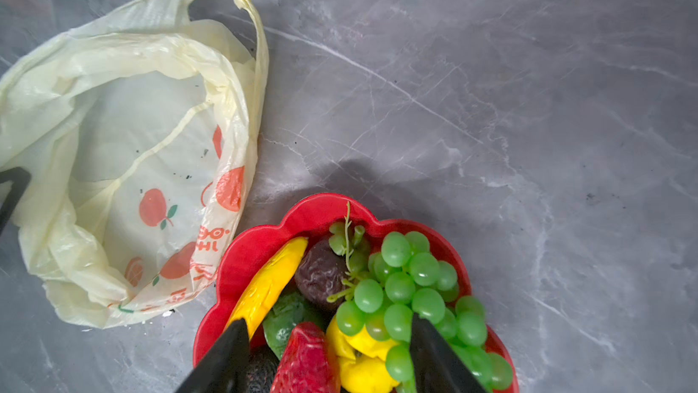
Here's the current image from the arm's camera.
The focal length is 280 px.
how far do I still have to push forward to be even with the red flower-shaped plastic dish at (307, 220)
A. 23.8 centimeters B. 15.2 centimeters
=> B
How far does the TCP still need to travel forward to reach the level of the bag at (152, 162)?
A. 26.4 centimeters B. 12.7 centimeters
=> A
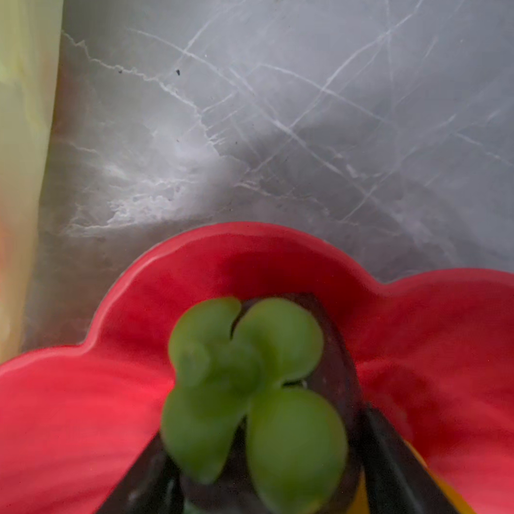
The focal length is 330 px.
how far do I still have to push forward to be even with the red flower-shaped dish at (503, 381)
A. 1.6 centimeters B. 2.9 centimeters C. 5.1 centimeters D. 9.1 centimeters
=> A
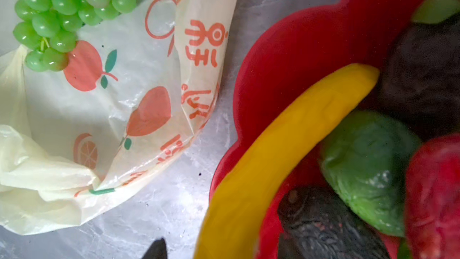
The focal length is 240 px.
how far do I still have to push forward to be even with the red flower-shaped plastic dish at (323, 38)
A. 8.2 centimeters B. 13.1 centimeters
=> A
